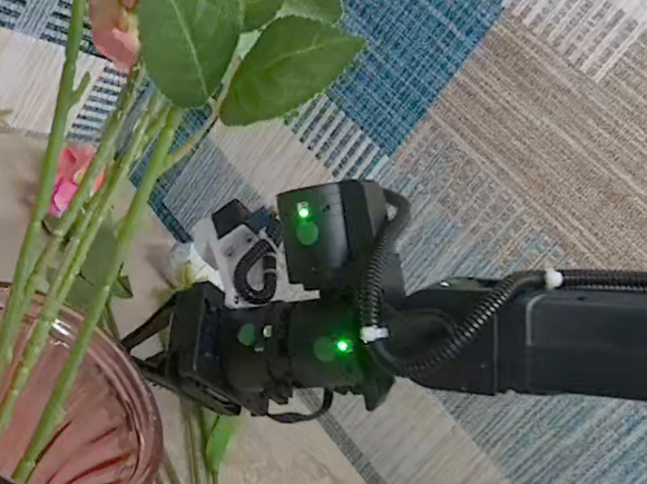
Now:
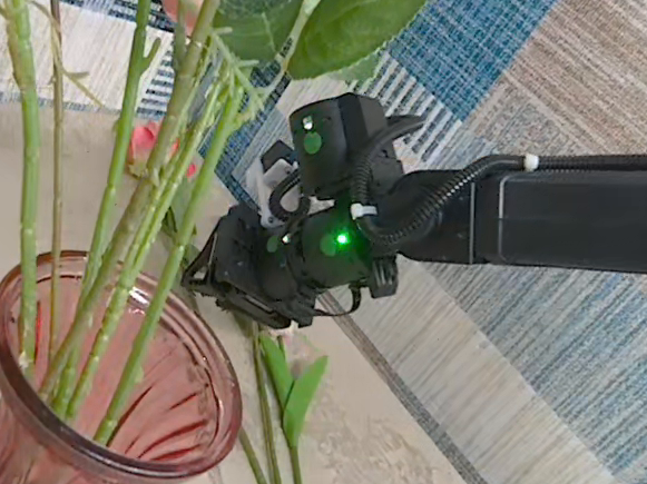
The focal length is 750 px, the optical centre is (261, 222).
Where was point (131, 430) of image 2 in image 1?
[50, 465]
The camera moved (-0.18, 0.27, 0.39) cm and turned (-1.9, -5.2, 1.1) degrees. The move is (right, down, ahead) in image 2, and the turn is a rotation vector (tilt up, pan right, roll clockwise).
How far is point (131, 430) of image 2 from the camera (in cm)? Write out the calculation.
In image 1: (50, 465)
Lens distortion: small, but non-square pixels can throw off triangulation
Depth ≈ 30.7 cm
